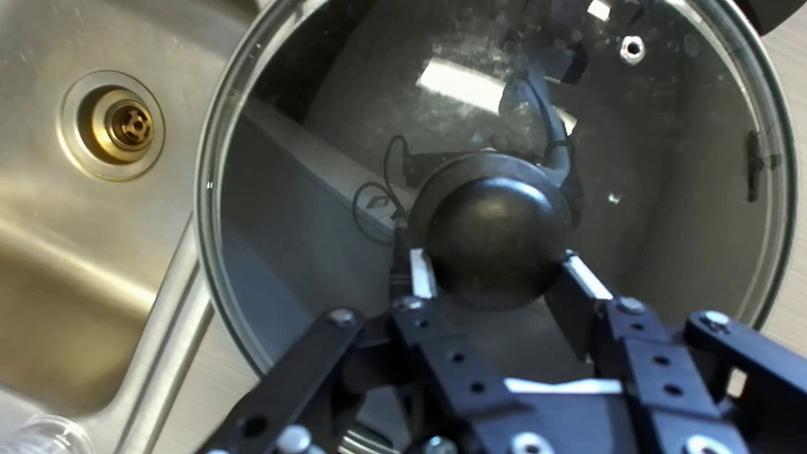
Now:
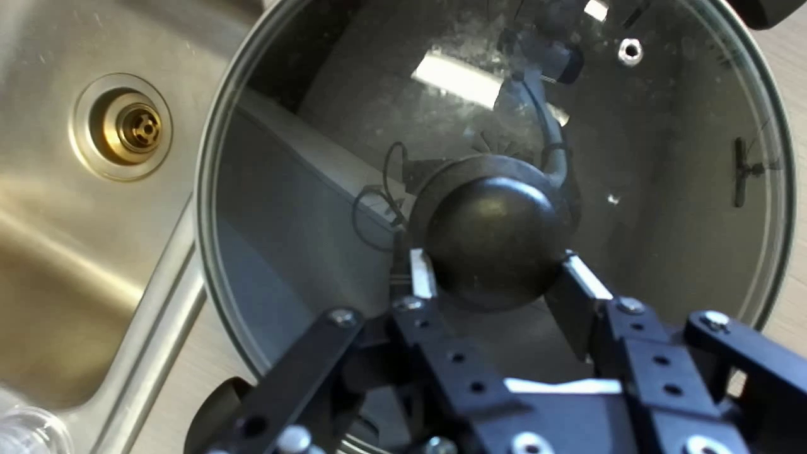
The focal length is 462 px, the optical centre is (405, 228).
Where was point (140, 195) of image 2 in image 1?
[136, 194]
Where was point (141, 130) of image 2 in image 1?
[131, 126]
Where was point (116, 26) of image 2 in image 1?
[98, 21]
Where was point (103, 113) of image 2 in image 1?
[91, 111]
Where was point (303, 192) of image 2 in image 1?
[320, 210]
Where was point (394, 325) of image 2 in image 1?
on the gripper
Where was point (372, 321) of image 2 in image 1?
on the gripper
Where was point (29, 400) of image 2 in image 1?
[46, 408]
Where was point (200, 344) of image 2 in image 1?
[214, 349]
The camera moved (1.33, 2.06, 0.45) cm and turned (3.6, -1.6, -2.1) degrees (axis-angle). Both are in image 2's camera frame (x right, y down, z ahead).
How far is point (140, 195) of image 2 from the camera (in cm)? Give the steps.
Same point in image 1: (136, 194)
Lens distortion: small
Without the rotation = (136, 194) rotated by (-3.6, 1.6, 2.1) degrees = (155, 214)
Shift in y = 214 - 195 = 19 px
Pixels from centre = 214 - 228 = -14 px
Depth = (focal length · move down - pixels from centre · move ahead) / shift = (462 · 2.06 - (-14) · 0.45) / 19 = (951.72 - (-6.3)) / 19 = 958.02 / 19 = 50.4 cm
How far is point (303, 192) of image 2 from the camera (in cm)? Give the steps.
Same point in image 1: (320, 210)
Lens distortion: small
Without the rotation = (320, 210) rotated by (-3.6, 1.6, 2.1) degrees = (334, 236)
Shift in y = 236 - 192 = 44 px
Pixels from centre = 236 - 228 = 8 px
Depth = (focal length · move down - pixels from centre · move ahead) / shift = (462 · 2.06 - 8 · 0.45) / 44 = (951.72 - 3.6) / 44 = 948.12 / 44 = 21.5 cm
